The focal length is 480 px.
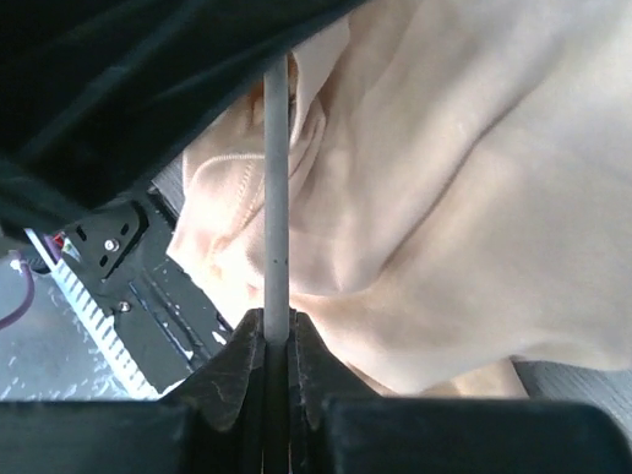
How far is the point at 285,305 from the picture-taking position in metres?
0.114

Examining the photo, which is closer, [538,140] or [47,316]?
[538,140]

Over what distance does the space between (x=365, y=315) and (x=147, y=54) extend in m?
0.152

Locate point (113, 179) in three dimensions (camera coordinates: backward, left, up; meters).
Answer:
(-0.089, 0.038, 0.011)

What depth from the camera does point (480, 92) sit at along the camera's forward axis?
0.599ft

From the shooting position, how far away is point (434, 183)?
18.4 centimetres

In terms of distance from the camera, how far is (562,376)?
249 mm

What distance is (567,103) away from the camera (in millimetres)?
176

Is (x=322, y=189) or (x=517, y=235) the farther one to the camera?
(x=322, y=189)

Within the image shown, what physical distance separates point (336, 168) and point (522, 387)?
0.449ft

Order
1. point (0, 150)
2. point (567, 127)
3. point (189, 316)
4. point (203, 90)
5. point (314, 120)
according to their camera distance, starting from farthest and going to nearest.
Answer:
point (189, 316)
point (314, 120)
point (567, 127)
point (203, 90)
point (0, 150)

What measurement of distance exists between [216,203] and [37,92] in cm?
15.1

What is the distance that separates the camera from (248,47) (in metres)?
0.092

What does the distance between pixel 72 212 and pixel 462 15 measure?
0.529 ft

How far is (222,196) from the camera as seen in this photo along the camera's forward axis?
217mm

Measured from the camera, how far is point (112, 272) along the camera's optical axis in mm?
382

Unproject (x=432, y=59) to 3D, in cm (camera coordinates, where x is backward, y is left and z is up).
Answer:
(-18.9, -4.4, 6.7)

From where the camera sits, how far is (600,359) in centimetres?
17.6

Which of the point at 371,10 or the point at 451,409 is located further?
the point at 371,10

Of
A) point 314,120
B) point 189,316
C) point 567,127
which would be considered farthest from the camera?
point 189,316

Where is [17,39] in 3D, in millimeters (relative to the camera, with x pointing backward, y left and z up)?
(-67, 43, 28)

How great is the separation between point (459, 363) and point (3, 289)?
1.468 ft

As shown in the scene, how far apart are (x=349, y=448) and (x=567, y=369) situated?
0.254m
